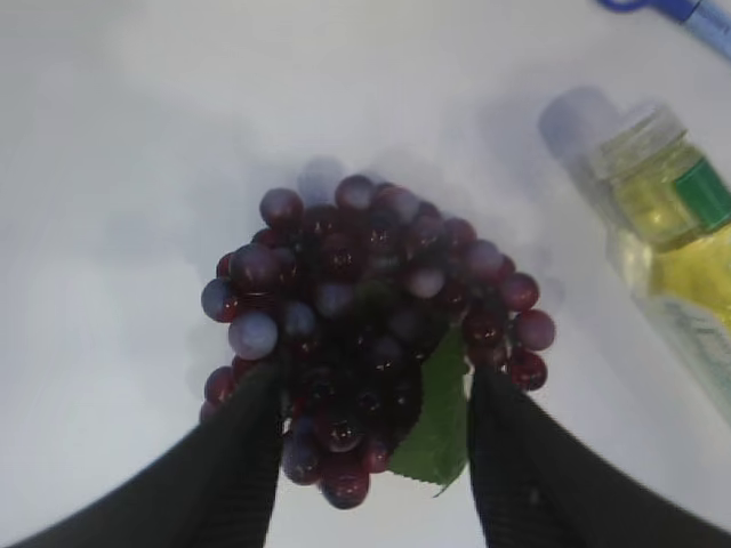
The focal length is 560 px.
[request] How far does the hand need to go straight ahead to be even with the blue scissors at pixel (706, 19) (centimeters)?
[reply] 21.1cm.
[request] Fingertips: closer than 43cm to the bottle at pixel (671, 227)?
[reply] Yes.
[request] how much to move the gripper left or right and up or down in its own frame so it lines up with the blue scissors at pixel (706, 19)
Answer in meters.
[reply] Right 0.169m and up 0.081m.
